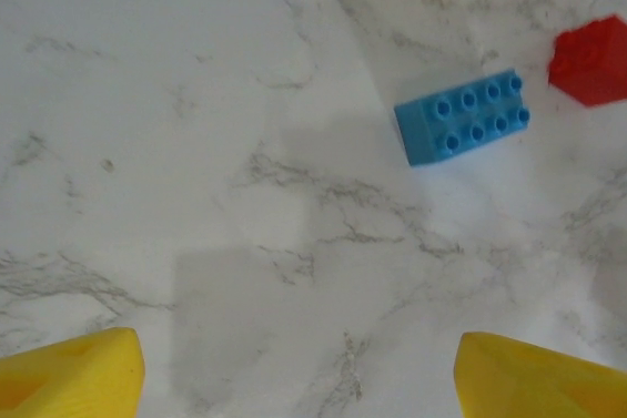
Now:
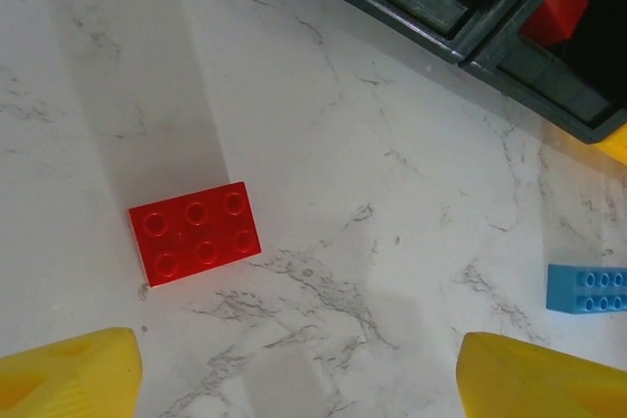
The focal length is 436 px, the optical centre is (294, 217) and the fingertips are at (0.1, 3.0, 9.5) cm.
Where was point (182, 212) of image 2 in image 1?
out of view
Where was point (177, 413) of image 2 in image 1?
out of view
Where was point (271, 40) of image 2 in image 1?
out of view
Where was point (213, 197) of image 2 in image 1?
out of view
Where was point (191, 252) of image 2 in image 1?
out of view
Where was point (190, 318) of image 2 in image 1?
out of view
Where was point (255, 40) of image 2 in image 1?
out of view
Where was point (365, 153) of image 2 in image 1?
out of view
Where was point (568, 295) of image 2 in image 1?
[425, 139]
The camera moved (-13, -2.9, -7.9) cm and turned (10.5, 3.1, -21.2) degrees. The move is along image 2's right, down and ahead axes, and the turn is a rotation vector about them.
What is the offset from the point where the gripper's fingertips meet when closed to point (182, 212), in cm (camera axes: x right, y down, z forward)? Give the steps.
Match in image 1: out of view, so can't triangulate
Estimated depth ≈ 17.0 cm
Right of the camera = (x - centre x) * depth / focal length = (182 - 294) * 17.0 / 436 = -4.4 cm
Down from the camera = (y - centre y) * depth / focal length = (212 - 217) * 17.0 / 436 = -0.2 cm
Offset = (right, down, depth) - fingertips = (-4.4, -0.2, 17.0) - (0.1, 3.0, 9.5) = (-4.5, -3.2, 7.5) cm
Between the fingers? no
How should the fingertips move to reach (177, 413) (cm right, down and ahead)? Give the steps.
Match in image 1: out of view, so can't triangulate
Estimated depth ≈ 19.0 cm
Right of the camera = (x - centre x) * depth / focal length = (177 - 294) * 19.0 / 436 = -5.1 cm
Down from the camera = (y - centre y) * depth / focal length = (413 - 217) * 19.0 / 436 = 8.5 cm
Offset = (right, down, depth) - fingertips = (-5.1, 8.5, 19.0) - (0.1, 3.0, 9.5) = (-5.2, 5.5, 9.5) cm
Between the fingers? no
